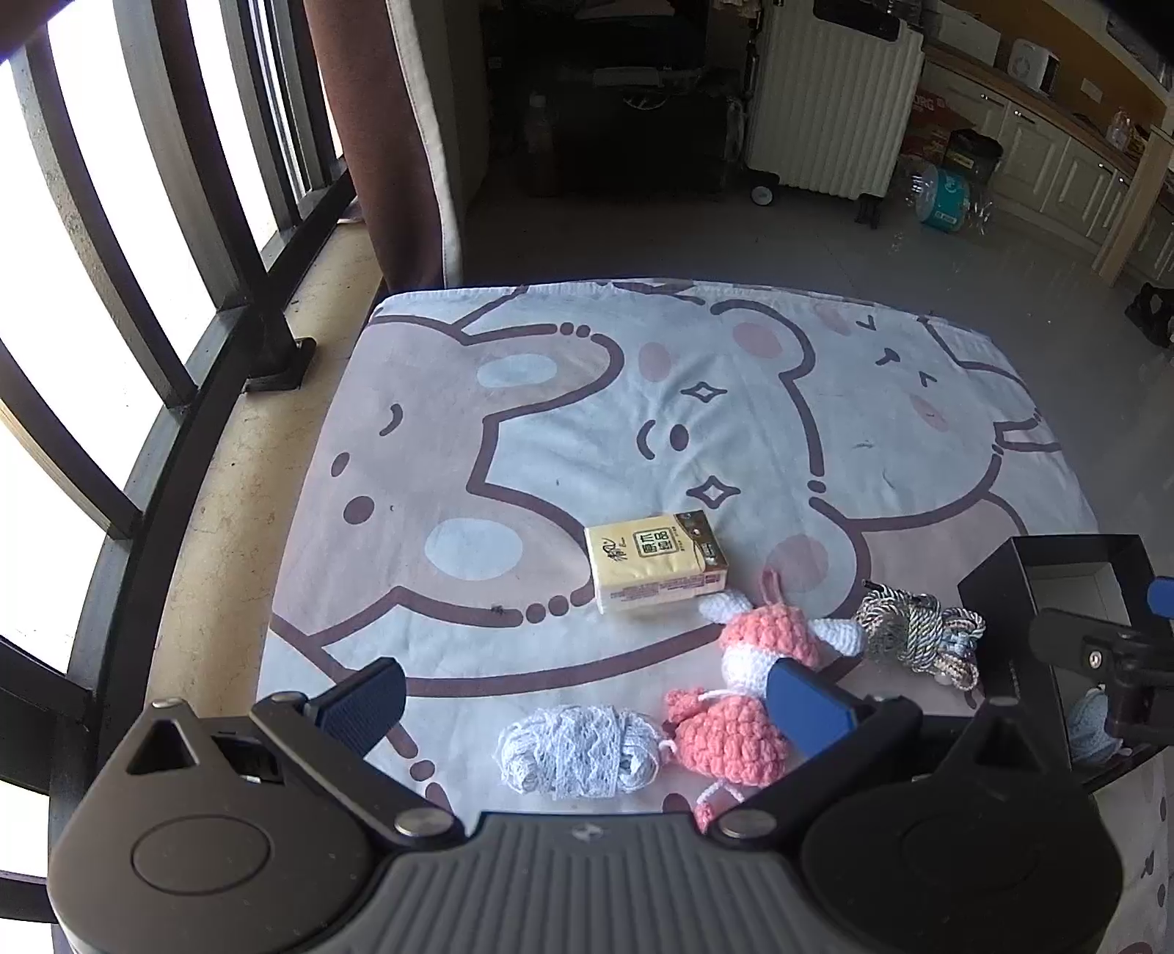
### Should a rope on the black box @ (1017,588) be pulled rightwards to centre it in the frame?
No.

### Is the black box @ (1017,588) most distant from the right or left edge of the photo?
Left.

